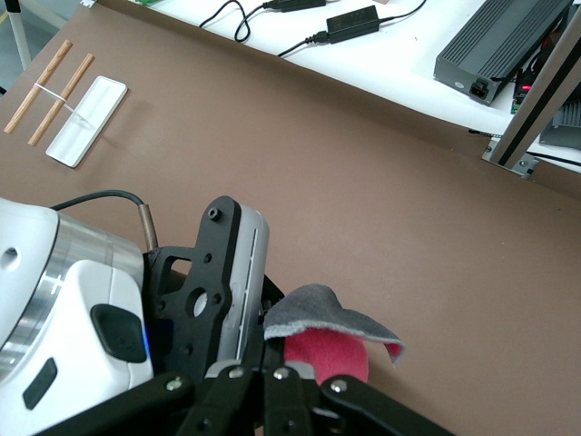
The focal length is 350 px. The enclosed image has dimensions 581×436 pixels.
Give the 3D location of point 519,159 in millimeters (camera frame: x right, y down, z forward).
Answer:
(363, -96, 557)

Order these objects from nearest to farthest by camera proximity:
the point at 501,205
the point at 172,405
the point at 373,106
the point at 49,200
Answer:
the point at 172,405, the point at 501,205, the point at 373,106, the point at 49,200

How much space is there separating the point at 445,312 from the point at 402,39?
1.817ft

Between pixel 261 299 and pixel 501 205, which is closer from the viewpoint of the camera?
pixel 261 299

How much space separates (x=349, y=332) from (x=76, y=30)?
122.7 cm

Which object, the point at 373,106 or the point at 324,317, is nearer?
the point at 324,317

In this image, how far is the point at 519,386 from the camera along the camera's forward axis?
494 millimetres

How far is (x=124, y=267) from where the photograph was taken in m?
0.204

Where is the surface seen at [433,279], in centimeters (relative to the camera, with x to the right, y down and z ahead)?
(22.9, 9.7, 57.0)

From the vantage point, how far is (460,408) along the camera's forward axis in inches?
19.83

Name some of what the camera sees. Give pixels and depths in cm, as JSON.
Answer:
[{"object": "towel", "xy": [327, 341], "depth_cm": 18.1}]

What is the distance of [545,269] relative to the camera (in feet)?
1.752

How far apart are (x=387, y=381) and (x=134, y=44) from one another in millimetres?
996

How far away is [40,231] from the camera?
0.179 m

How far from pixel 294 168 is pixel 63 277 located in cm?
55.1

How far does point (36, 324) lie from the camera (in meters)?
0.164

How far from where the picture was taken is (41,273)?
17.0cm

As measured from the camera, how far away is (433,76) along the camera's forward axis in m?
0.685
